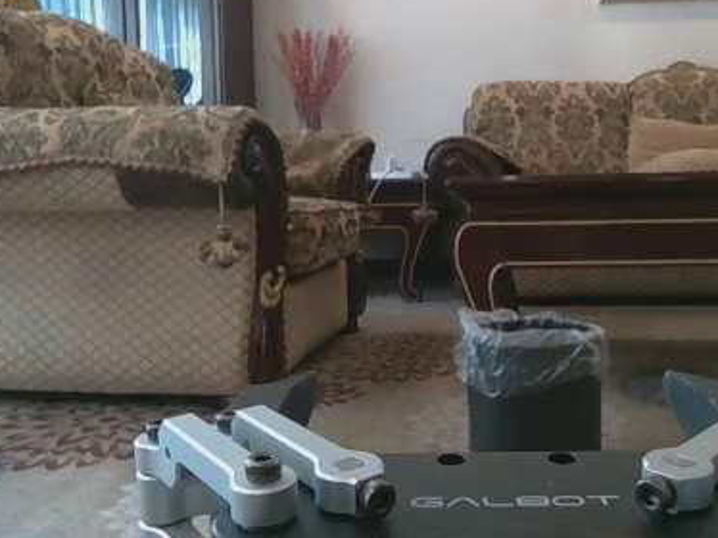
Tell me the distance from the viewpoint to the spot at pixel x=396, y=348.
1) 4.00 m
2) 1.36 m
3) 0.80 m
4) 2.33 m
4
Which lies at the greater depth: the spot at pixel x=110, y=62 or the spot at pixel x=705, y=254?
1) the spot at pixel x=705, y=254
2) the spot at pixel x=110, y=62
2
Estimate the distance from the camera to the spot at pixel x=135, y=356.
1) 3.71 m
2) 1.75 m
2
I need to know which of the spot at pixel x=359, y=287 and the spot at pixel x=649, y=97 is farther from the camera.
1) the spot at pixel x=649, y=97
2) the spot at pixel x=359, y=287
1
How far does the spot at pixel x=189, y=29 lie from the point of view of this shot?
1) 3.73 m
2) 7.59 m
1
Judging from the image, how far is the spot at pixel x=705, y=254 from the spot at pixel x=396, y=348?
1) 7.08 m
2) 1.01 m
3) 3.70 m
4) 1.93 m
2
